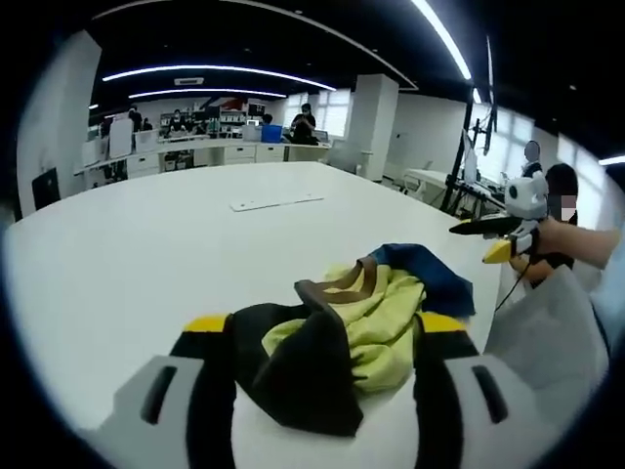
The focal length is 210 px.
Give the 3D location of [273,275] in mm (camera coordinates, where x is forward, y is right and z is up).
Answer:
(308, -74, -70)

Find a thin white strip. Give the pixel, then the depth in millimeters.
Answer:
(275, 200), 582 millimeters

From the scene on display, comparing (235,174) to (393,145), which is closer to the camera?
(235,174)

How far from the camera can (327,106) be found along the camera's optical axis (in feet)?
17.679

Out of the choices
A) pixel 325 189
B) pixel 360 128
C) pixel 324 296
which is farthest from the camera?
pixel 360 128

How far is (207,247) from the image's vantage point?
0.339 metres

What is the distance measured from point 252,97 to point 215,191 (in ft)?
23.512

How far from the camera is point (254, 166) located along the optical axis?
982mm

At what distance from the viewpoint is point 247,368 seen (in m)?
0.154

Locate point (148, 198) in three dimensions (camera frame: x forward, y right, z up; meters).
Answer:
(0.490, -0.566, 0.101)

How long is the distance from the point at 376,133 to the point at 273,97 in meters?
4.514

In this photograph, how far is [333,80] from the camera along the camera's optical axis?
180.38 inches

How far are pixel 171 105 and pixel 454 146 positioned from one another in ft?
26.245

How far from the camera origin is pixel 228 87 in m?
4.704

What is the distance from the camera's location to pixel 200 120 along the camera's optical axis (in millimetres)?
4619

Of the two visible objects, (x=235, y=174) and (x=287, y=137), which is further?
(x=287, y=137)

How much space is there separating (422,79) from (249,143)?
395.9cm

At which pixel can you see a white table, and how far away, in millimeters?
[145, 243], 305 millimeters

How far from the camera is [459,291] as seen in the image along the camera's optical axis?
0.254 meters

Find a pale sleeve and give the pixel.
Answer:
(613, 295)
